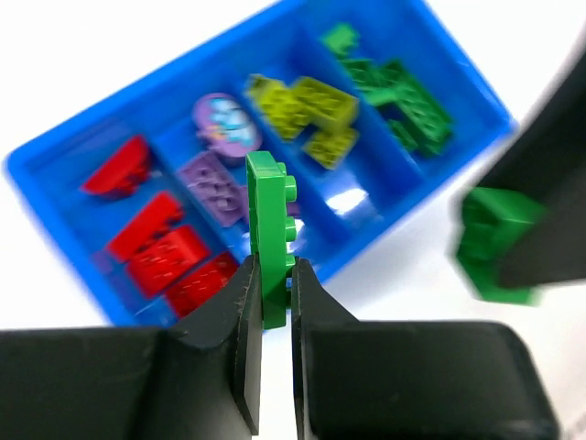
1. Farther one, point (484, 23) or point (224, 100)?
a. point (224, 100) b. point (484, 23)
b
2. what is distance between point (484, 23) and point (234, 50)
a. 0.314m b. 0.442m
a
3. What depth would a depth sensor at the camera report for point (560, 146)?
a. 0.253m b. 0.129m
b
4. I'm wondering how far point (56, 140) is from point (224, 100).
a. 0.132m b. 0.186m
a
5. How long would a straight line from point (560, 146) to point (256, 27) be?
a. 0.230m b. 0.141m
a
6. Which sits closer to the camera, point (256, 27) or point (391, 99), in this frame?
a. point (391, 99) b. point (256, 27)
b
